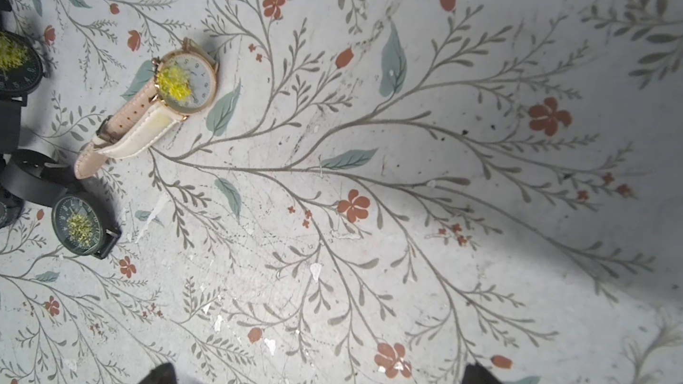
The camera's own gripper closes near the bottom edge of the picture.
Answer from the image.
Operator: Give me the fingertip distance to the black watch at <35, 178>. Measure in inches. Leave out the unit.
Robot: 8.8
Operator: How far across, left or right, is the beige watch at <178, 93> from the jaws in inches?
Robot: 3.1 left
Operator: I want to point straight at the beige watch at <178, 93>. In my camera view, up or down?
Robot: up
Operator: How far forward of the tool tip is the beige watch at <178, 93>, along the tool axis in inches? Leave out the unit.
Robot: 4.4
